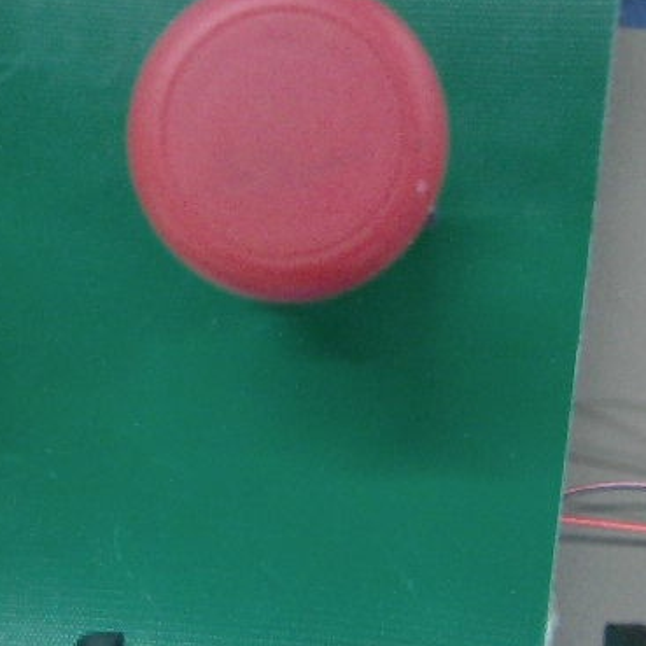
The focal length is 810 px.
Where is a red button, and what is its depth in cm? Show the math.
Pixel: (289, 114)
Opposite edges: (128, 136), (447, 136)
Span in pixels = 447 - 128 = 319 px
Real span ≈ 5.1 cm
Distance from the camera = focal length · real span / span in pixels = 810 · 5.1 / 319 = 12.9 cm
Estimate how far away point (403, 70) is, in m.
0.125
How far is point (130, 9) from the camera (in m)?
0.162
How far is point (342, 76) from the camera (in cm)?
12.5
